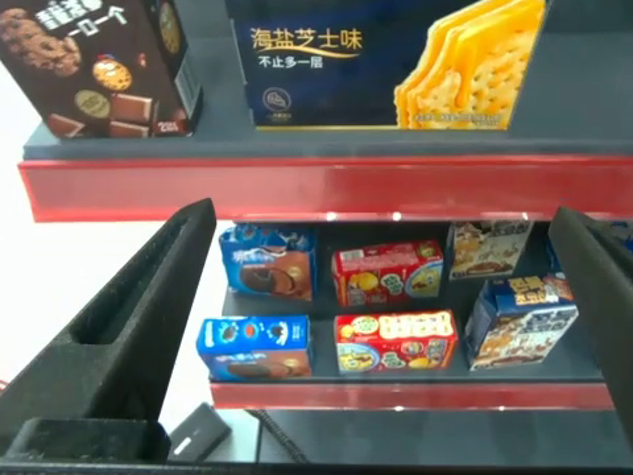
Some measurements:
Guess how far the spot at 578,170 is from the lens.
23.8 centimetres
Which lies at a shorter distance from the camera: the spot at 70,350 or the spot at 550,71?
The spot at 70,350
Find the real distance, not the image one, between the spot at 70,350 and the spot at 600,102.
30.9 centimetres
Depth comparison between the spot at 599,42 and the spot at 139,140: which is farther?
The spot at 599,42
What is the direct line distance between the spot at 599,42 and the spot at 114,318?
37.8 centimetres
